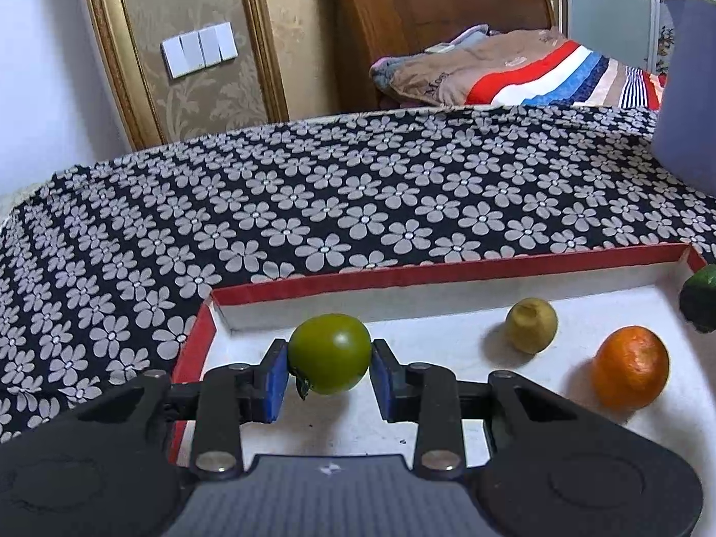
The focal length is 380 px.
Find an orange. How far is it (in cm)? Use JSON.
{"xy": [631, 367], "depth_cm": 13.2}
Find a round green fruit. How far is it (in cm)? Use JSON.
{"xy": [329, 352], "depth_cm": 13.7}
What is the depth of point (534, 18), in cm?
160.0
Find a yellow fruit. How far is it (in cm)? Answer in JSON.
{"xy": [531, 326], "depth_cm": 17.0}
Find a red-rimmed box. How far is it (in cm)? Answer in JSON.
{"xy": [436, 274], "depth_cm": 19.6}
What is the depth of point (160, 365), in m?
0.211
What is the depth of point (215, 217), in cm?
33.7
